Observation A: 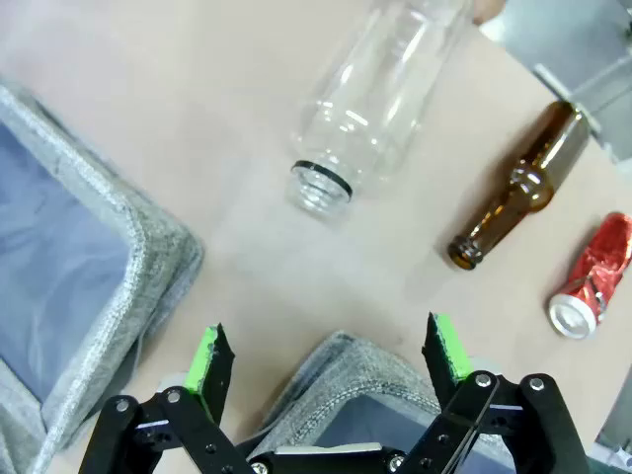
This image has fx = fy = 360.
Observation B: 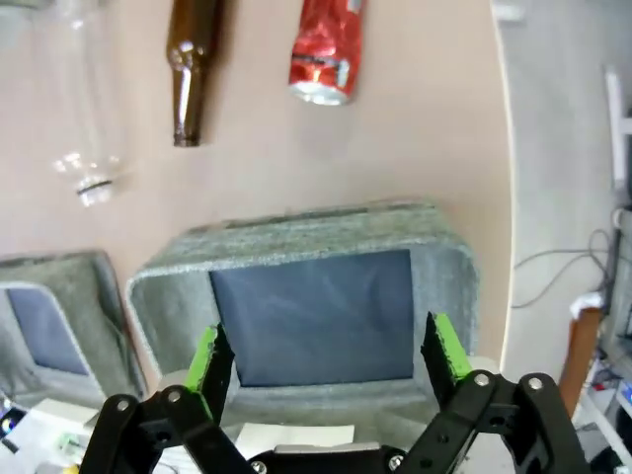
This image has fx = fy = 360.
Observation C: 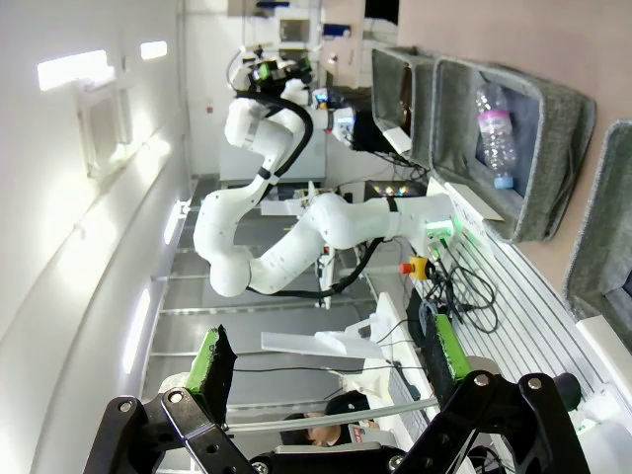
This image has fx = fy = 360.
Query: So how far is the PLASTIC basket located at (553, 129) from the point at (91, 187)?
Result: About 301.6 centimetres.
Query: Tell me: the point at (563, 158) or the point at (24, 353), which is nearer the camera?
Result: The point at (563, 158).
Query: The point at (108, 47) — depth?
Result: About 262.3 centimetres.
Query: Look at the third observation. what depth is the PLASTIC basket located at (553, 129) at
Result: About 34.3 centimetres.
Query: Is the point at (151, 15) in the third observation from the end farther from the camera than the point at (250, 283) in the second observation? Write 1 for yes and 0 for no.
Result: 0
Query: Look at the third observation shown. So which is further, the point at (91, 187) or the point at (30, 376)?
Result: The point at (91, 187).
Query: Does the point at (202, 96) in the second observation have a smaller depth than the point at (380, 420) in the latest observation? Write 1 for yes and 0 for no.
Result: 1
